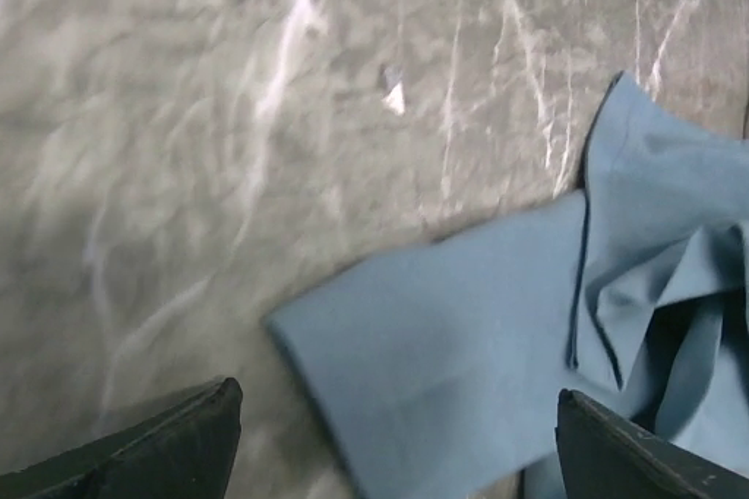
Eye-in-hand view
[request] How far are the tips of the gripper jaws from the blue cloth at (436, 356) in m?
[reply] 0.047
